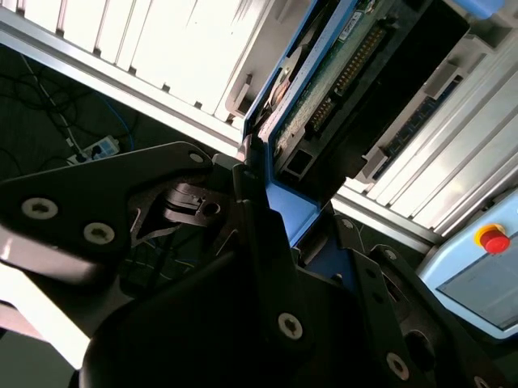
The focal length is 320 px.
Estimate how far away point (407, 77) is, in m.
0.109
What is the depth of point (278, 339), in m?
0.062
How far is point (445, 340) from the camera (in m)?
0.091
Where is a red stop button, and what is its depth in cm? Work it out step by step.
Pixel: (495, 242)
Opposite edges: (486, 250), (503, 233)
Apparent size = sqrt((503 - 486)^2 + (250 - 233)^2) = 24 px
Physical size: about 2.9 cm
Distance from the camera = focal length * physical size / apparent size = 320 * 2.9 / 24 = 38.7 cm
